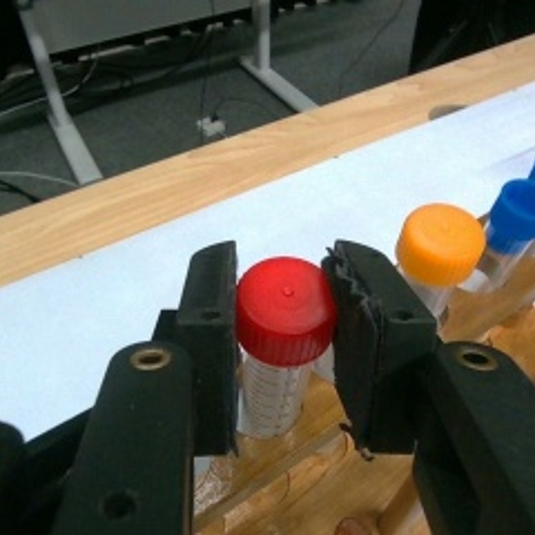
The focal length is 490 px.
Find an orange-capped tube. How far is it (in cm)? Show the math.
Position in the image: (440, 246)
Edges: (402, 228), (467, 275)
Size in pixels = sqrt((467 - 402)^2 + (275 - 228)^2) = 80 px
True size ≈ 2.1 cm
Depth = focal length * true size / size in pixels = 490 * 2.1 / 80 = 12.9 cm
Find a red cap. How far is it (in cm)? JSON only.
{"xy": [286, 315], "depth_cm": 8.3}
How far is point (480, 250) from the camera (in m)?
0.125
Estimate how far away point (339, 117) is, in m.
0.448
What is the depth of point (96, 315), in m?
0.272
